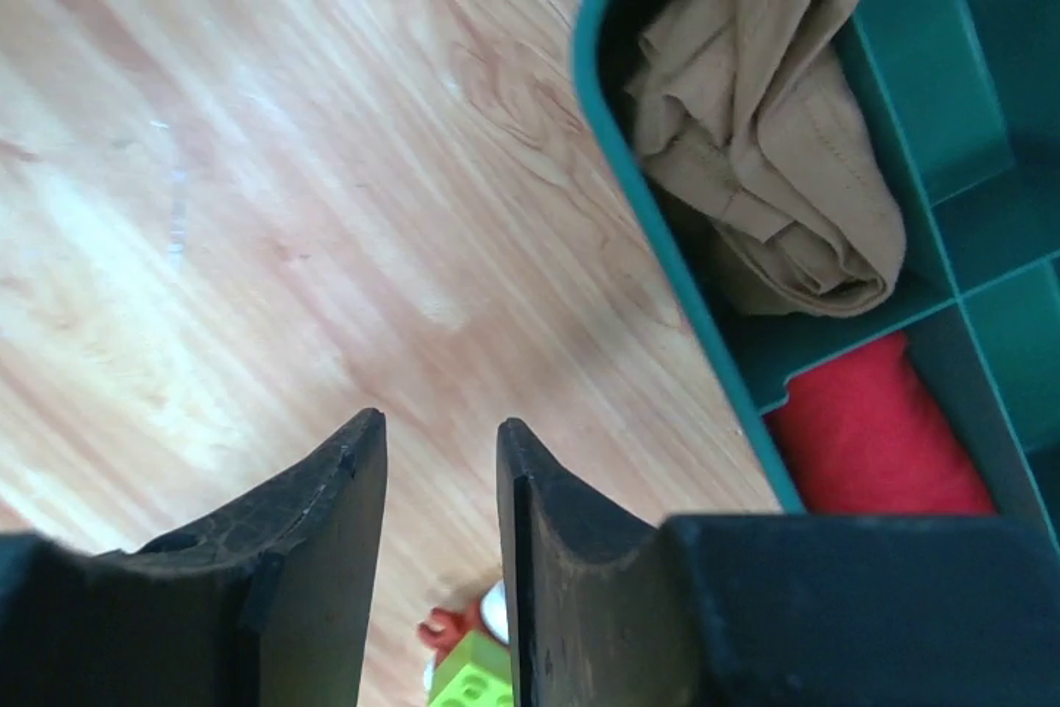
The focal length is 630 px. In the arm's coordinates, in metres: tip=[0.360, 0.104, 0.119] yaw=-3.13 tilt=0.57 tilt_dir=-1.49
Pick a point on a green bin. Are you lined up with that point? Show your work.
Green bin: at (967, 69)
Spot straight below the gripper: (464, 315)
Offset right in the picture ≈ 0.165 m
Offset up in the picture ≈ 0.086 m
Picture right, in the arm's axes = (cos(yaw), sin(yaw)) = (cos(-3.13), sin(-3.13)) = (-1.000, -0.012)
Picture up, in the arm's axes = (-sin(yaw), cos(yaw)) = (0.012, -1.000)
Move = offset right * picture right + offset up * picture up = 0.165 * (-1.000, -0.012) + 0.086 * (0.012, -1.000) = (-0.164, -0.088) m
New position = tip + move = (0.360, 0.104) + (-0.164, -0.088) = (0.196, 0.016) m
Distance to move = sqrt((-0.164)^2 + (-0.088)^2) = 0.186 m
Lined up (within 0.02 m)? 0.186 >= 0.02, so no
